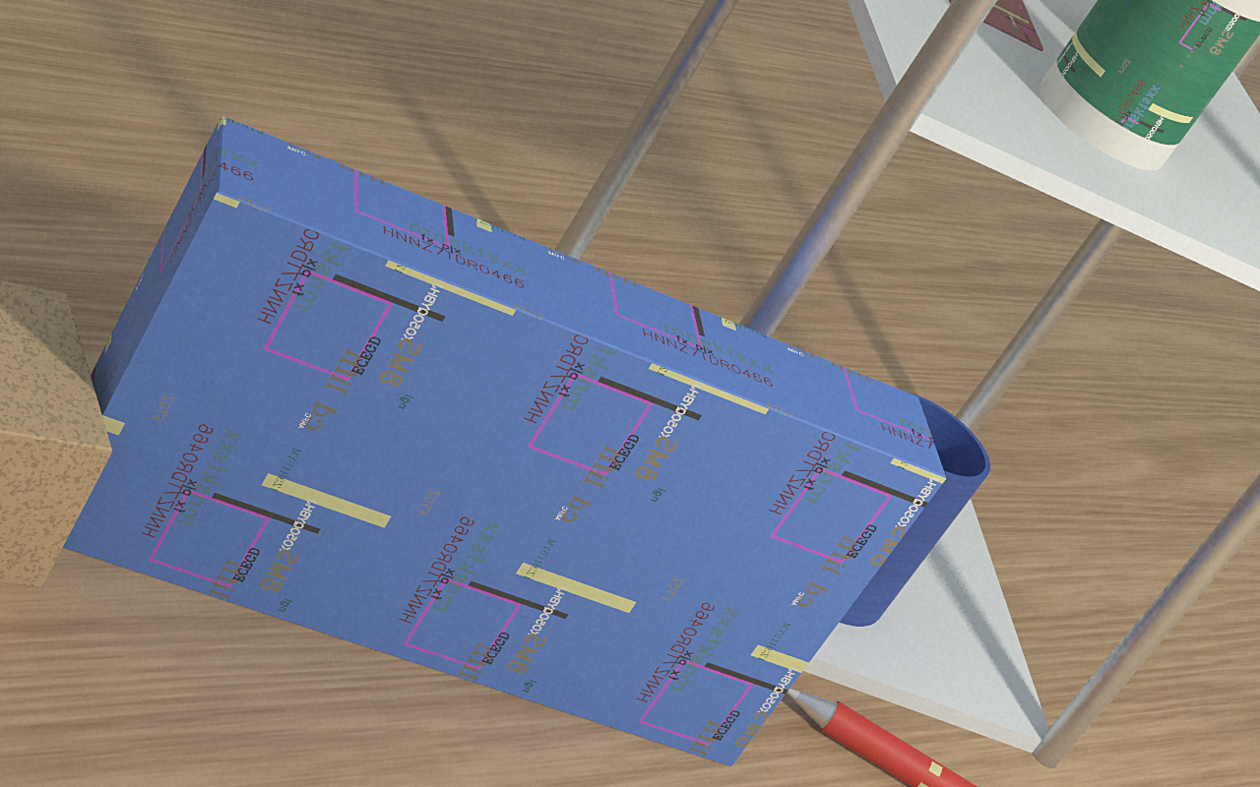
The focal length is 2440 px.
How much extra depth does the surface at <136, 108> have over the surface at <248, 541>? 11.8 inches
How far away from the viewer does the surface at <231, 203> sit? 36.1 inches
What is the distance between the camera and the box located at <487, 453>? 39.3 inches
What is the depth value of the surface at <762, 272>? 60.9 inches
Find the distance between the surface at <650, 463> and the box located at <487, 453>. 2.7 inches
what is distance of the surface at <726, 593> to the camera 41.5 inches
